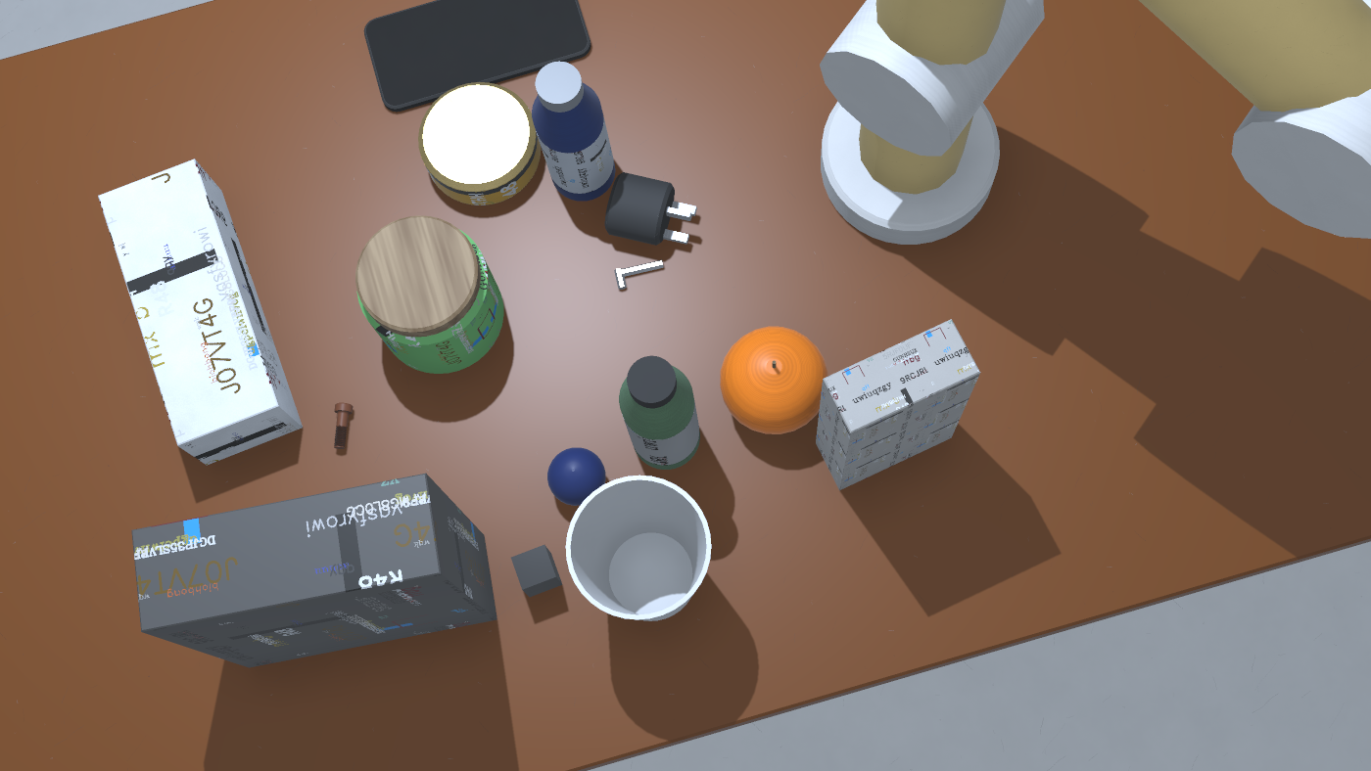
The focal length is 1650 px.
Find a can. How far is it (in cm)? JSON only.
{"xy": [479, 143], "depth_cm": 117.7}
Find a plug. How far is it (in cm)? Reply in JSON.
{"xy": [644, 210], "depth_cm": 115.3}
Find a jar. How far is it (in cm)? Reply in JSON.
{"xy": [429, 294], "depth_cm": 108.4}
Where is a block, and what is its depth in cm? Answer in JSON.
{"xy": [536, 570], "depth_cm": 109.3}
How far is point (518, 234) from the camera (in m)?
1.19
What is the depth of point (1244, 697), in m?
1.96
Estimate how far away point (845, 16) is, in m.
1.23
